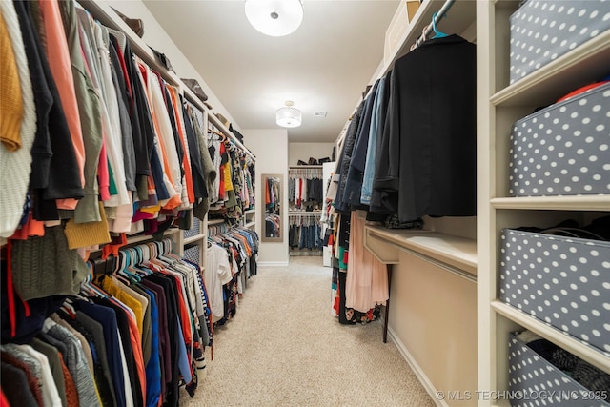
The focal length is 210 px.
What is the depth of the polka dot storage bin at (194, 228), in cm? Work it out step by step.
Endpoints: (198, 219), (184, 238)
Actual span: about 19.5 cm
Apparent span = sqrt((198 - 184)^2 + (238 - 219)^2) = 24 px
Depth = focal length * actual span / apparent span = 210 * 19.5 / 24 = 170.6 cm
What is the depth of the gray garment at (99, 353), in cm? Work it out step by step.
Endpoints: (86, 315), (114, 406)
Actual span: about 31.9 cm
Apparent span = sqrt((114 - 86)^2 + (406 - 315)^2) = 95 px
Depth = focal length * actual span / apparent span = 210 * 31.9 / 95 = 70.5 cm
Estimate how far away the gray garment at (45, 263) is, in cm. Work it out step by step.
Endpoints: (11, 270), (89, 270)
Actual span: about 20.7 cm
Apparent span = 89 - 11 = 78 px
Depth = focal length * actual span / apparent span = 210 * 20.7 / 78 = 55.7 cm
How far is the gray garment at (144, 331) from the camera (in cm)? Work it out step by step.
Endpoints: (132, 284), (146, 365)
Actual span: about 35.0 cm
Apparent span = sqrt((146 - 132)^2 + (365 - 284)^2) = 82 px
Depth = focal length * actual span / apparent span = 210 * 35.0 / 82 = 89.6 cm
